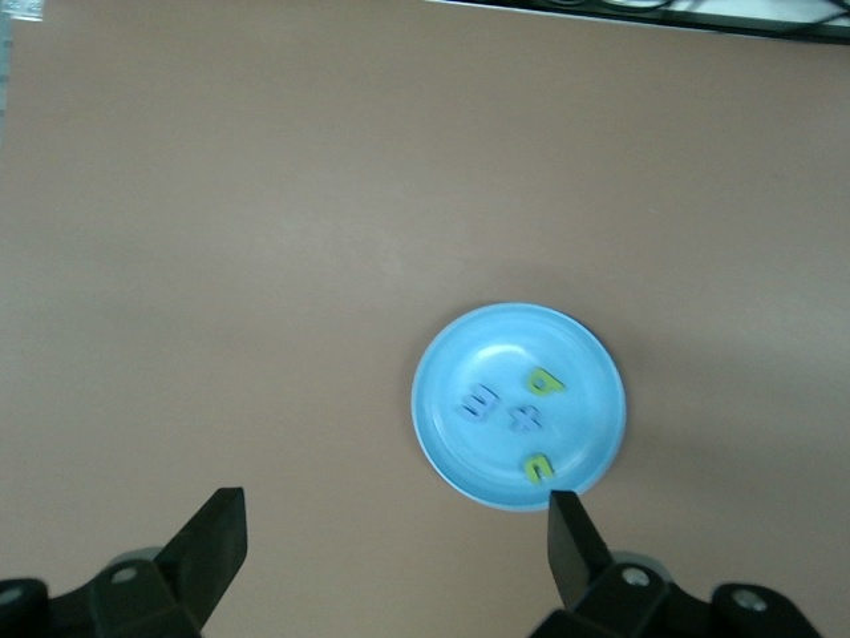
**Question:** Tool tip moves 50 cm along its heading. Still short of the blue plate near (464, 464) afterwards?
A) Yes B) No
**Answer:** B) No

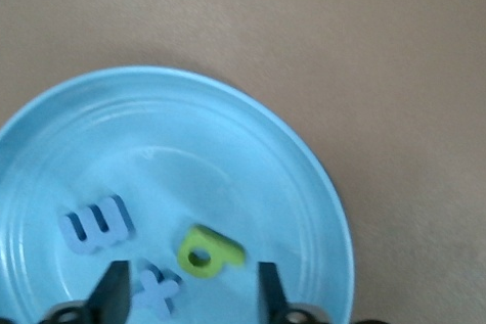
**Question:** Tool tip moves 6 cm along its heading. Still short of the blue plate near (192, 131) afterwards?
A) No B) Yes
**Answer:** A) No

